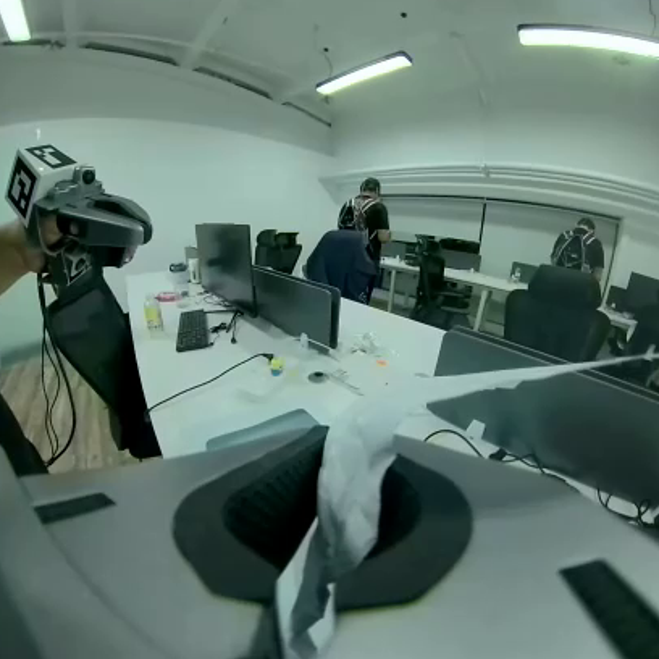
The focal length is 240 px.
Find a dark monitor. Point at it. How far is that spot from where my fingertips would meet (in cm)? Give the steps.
Where the fingertips would meet: pixel (314, 416), depth ≈ 10.7 cm
Dark monitor: pixel (225, 257), depth ≈ 102.1 cm
Forward = object depth - fingertip depth = 102.1 - 10.7 = 91.4 cm
Right of the fingertips ≈ -45.4 cm
Down from the fingertips ≈ -24.7 cm
Straight-line distance = √(forward² + right² + down²) = √(91.4² + (-45.4)² + (-24.7)²) = 105.0 cm
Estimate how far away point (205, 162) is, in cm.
271.9
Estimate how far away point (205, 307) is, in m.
1.285
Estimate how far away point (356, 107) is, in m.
3.634
